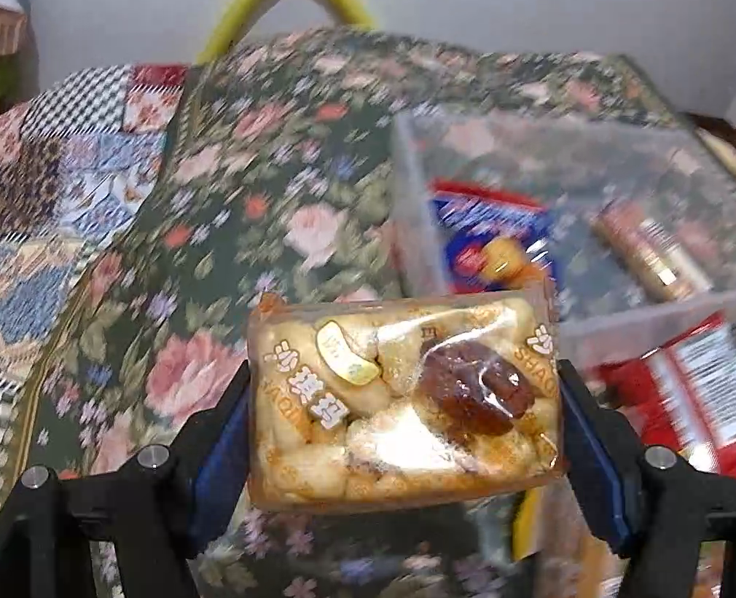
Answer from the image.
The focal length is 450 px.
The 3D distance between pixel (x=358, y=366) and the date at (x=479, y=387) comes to 1.1 inches.
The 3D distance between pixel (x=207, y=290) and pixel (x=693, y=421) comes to 11.2 inches.
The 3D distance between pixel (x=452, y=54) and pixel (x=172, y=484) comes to 28.1 inches.
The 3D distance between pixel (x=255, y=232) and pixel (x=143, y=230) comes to 4.3 inches.
